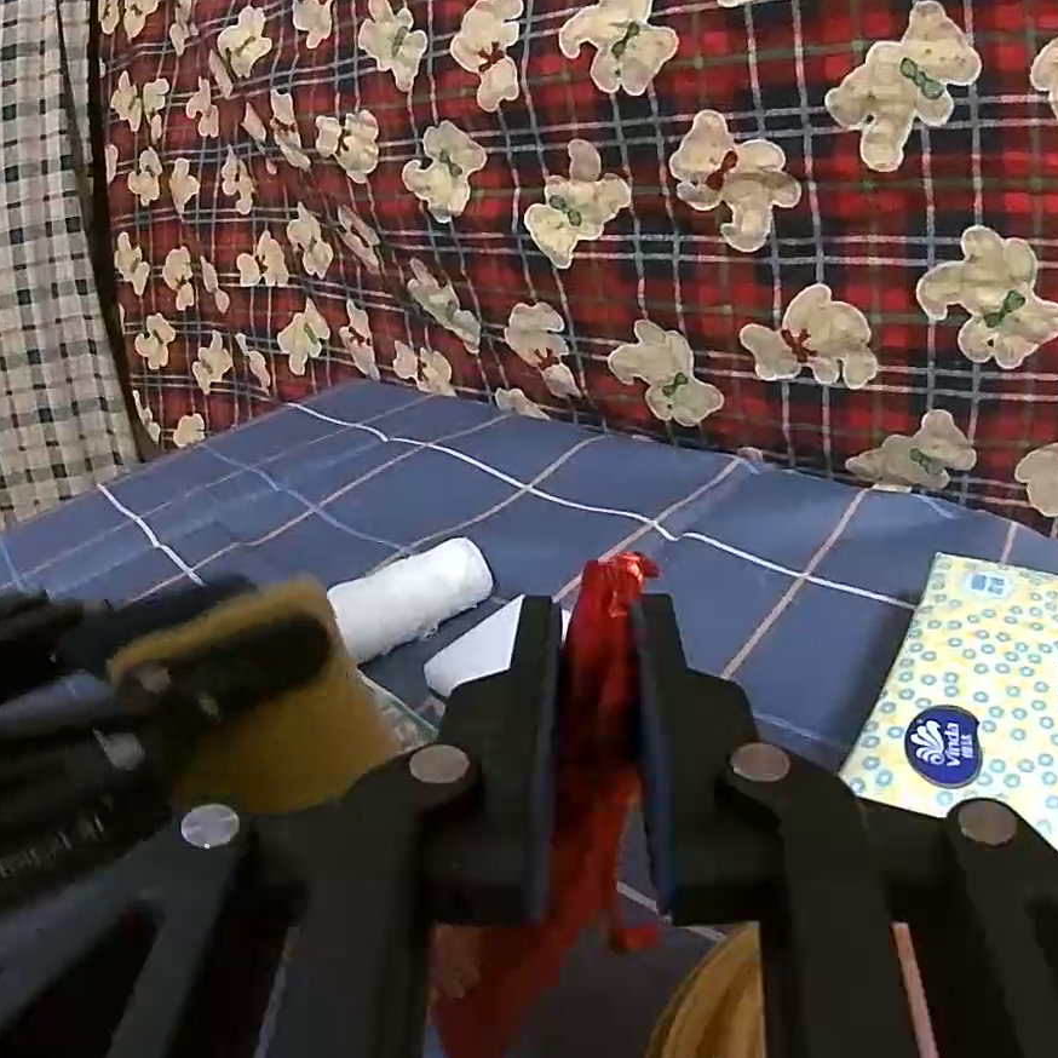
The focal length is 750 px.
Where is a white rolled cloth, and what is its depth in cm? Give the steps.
Position in the image: (414, 591)
Edge pixels: (398, 559), (429, 634)
Span in the image = sqrt((429 - 398)^2 + (634 - 559)^2) = 81 px
Real span: about 3.6 cm
Depth = focal length * real span / span in the image = 750 * 3.6 / 81 = 33.3 cm
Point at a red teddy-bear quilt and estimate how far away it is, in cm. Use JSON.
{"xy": [821, 76], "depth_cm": 31.5}
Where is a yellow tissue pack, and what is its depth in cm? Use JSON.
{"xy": [1016, 705], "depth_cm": 17.7}
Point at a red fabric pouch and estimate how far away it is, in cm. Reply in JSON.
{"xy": [598, 753], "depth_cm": 10.6}
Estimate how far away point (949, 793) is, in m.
0.156
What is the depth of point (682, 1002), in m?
0.125
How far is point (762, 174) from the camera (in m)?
0.356
